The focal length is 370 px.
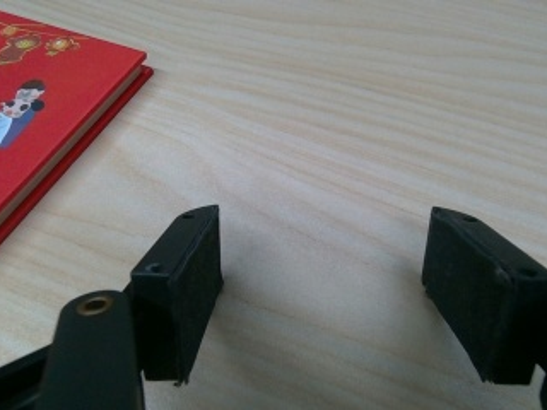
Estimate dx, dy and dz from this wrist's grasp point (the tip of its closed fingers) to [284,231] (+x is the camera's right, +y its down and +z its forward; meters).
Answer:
(-0.009, 0.002, 0.004)

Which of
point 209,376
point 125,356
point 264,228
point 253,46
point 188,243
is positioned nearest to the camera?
point 125,356

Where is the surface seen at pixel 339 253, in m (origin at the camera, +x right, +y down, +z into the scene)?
(0.020, 0.015, 0.112)

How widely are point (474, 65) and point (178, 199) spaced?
0.436ft

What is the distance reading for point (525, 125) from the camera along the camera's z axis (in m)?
0.136

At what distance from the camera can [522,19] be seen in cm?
16.9

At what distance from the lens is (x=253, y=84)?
0.151 metres

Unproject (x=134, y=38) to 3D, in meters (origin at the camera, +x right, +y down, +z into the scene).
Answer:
(-0.062, -0.075, 0.168)

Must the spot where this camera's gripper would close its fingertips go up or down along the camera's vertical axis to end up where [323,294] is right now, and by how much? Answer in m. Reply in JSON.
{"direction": "down", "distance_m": 0.019}

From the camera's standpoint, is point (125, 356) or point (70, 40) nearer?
point (125, 356)

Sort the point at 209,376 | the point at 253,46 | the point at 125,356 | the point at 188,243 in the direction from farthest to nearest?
the point at 253,46 > the point at 209,376 > the point at 188,243 > the point at 125,356

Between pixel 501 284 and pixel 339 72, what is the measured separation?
0.113 m

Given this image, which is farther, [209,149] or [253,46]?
[253,46]

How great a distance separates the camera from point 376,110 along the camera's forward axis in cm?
14.2

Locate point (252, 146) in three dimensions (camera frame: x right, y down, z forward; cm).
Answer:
(-0.7, -2.1, 13.4)

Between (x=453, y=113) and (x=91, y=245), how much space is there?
136 mm

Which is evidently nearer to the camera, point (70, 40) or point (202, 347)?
point (202, 347)

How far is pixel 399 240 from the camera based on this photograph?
113 mm

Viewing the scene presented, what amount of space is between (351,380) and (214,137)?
0.300 feet

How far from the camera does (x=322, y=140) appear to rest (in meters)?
0.134

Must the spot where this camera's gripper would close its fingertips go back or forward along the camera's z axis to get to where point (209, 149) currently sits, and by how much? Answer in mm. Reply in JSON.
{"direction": "forward", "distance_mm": 22}

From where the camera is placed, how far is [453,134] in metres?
0.135

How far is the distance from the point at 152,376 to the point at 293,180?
7.7 centimetres

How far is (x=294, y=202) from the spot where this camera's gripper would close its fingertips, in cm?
1.3

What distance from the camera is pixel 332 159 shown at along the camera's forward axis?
0.130 meters

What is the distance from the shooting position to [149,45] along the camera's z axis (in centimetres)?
16.6

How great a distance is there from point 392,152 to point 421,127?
0.018 meters
